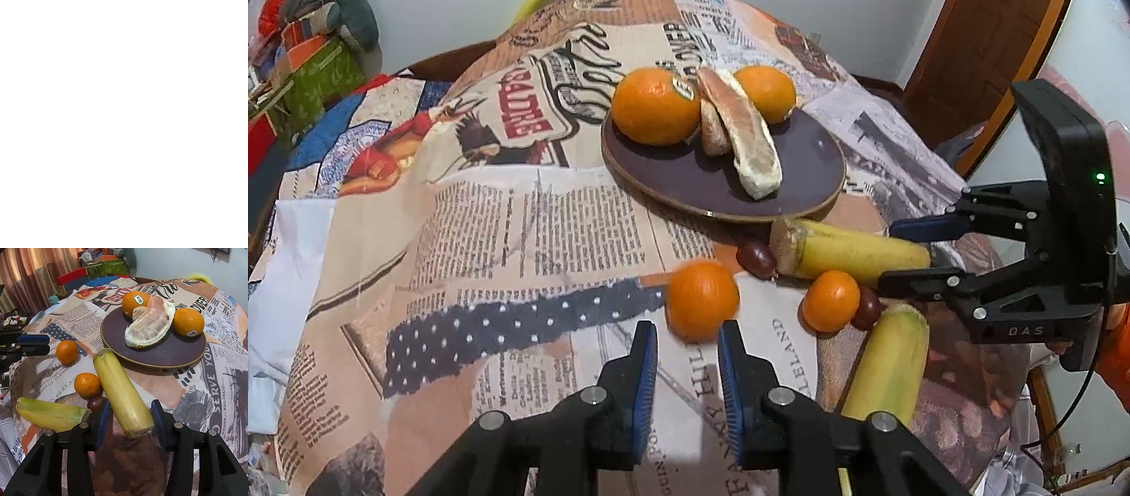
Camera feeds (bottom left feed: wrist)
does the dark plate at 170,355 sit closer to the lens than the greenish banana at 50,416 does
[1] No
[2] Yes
[1] No
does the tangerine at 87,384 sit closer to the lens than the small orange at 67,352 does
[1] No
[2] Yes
[2] Yes
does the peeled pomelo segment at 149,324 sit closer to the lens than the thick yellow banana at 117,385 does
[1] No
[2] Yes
[1] No
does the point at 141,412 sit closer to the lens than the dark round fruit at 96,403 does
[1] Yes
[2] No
[1] Yes
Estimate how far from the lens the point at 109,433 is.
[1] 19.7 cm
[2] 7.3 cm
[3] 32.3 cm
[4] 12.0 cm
[4] 12.0 cm
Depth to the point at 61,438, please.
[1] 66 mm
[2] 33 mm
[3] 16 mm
[1] 66 mm
